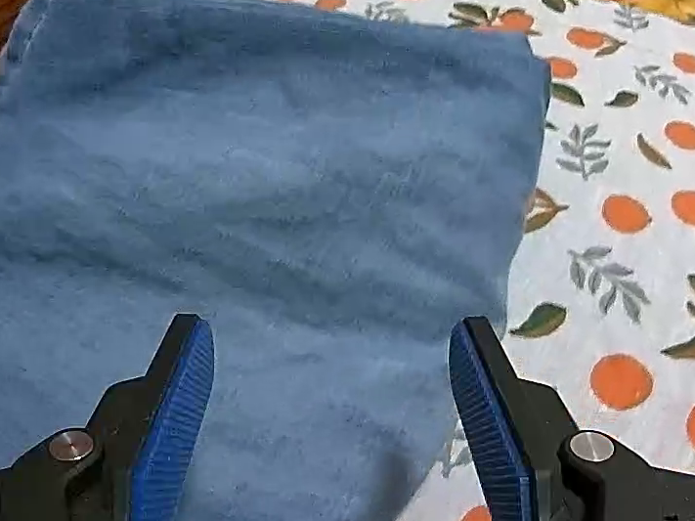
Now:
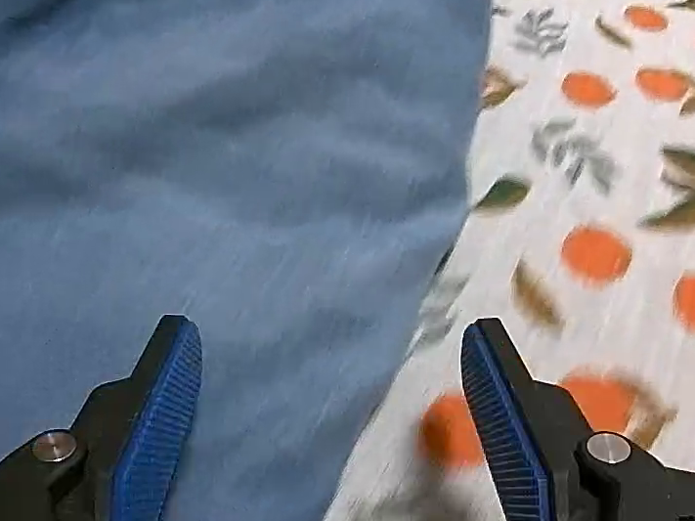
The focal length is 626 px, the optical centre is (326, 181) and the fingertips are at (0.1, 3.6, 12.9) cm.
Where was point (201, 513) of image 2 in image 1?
out of view
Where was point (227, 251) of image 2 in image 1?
[268, 346]
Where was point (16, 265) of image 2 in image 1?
[53, 327]
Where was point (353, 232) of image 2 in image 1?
[392, 344]
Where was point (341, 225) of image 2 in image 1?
[381, 337]
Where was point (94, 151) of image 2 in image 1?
[141, 234]
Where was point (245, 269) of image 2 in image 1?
[284, 364]
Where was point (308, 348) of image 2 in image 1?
[340, 444]
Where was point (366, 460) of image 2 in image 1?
out of view
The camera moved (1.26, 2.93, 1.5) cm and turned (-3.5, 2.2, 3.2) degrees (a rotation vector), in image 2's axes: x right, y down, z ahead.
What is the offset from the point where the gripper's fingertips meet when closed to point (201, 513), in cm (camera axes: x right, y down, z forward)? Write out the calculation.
Match in image 1: out of view, so can't triangulate
Depth ≈ 12.8 cm
Right of the camera ≈ -2.9 cm
Down from the camera ≈ 7.7 cm
Offset = (right, down, depth) - fingertips = (-2.9, 7.7, 12.8) - (0.1, 3.6, 12.9) = (-3.0, 4.1, -0.1) cm
Between the fingers? no
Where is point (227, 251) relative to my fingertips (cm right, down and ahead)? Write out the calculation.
Match in image 1: (268, 346)
Lens distortion: too large to triangulate
Depth ≈ 17.8 cm
Right of the camera = (x - centre x) * depth / focal length = (227 - 326) * 17.8 / 626 = -2.8 cm
Down from the camera = (y - centre y) * depth / focal length = (251 - 181) * 17.8 / 626 = 2.0 cm
Offset = (right, down, depth) - fingertips = (-2.8, 2.0, 17.8) - (0.1, 3.6, 12.9) = (-2.9, -1.6, 4.9) cm
Between the fingers? no
